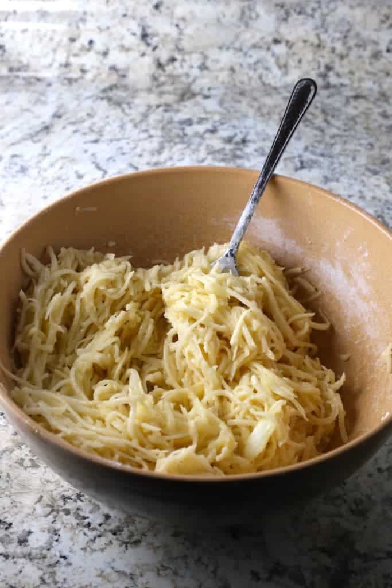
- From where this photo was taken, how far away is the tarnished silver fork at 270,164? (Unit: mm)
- 635 millimeters or so.
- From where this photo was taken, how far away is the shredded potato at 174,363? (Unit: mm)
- Around 595 millimeters.
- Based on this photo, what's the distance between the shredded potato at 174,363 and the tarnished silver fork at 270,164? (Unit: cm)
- The distance is about 14.0 centimeters.
